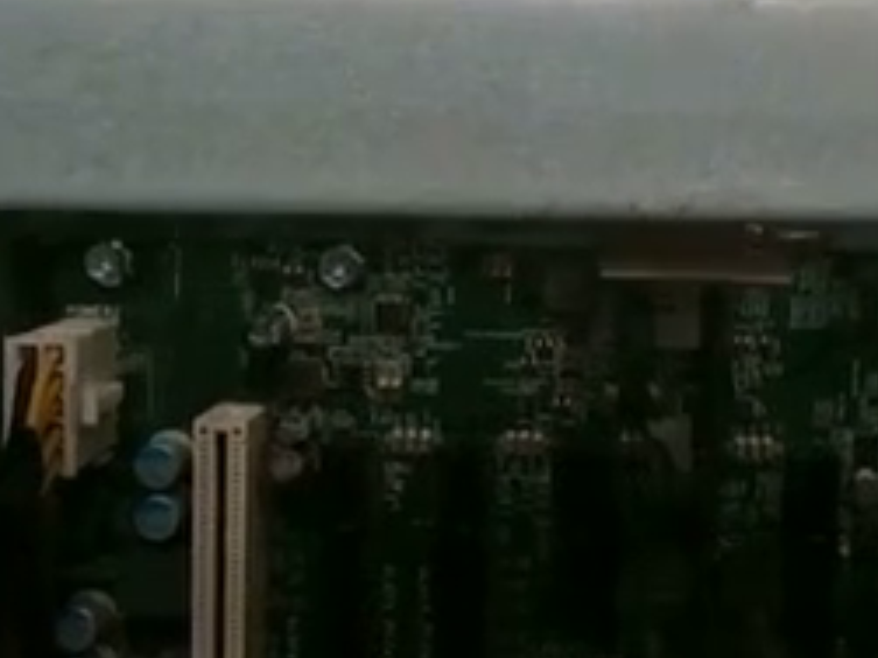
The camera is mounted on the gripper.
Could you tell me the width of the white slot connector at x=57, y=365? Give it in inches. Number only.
0.8

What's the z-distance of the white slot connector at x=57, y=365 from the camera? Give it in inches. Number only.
8.8

